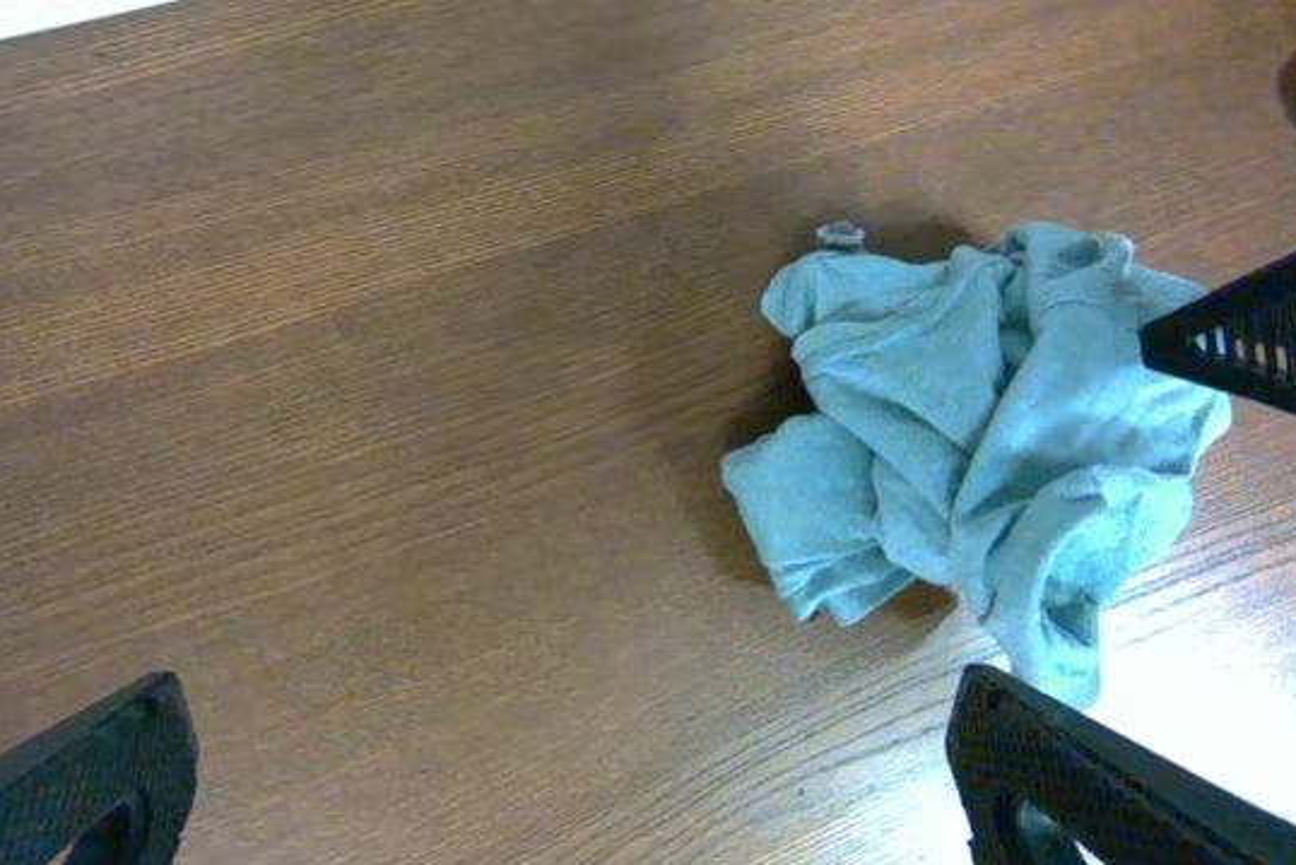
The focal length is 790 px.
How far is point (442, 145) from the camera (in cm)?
34.3
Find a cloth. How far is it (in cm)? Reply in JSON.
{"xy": [986, 468], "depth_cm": 26.8}
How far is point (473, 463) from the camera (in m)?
0.331
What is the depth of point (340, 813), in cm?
30.7
